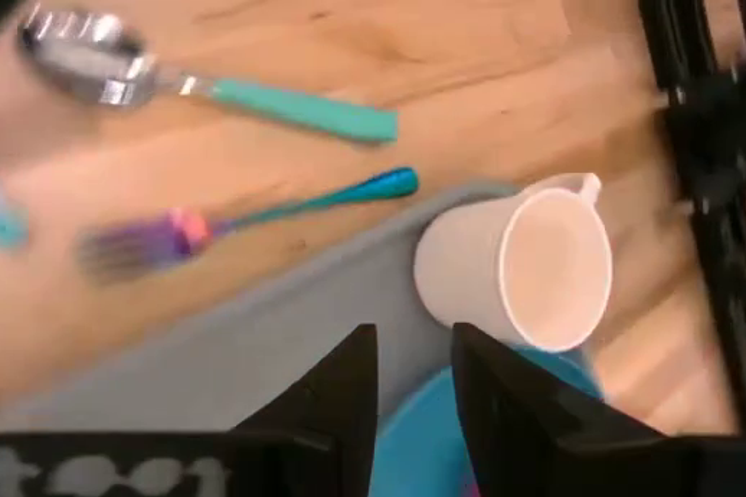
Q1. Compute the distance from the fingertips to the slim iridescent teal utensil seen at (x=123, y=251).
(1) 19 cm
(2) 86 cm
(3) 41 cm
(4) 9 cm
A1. 1

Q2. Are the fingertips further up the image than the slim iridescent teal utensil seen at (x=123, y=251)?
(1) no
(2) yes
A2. 1

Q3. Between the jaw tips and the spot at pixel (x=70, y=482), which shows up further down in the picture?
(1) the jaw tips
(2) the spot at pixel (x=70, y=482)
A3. 2

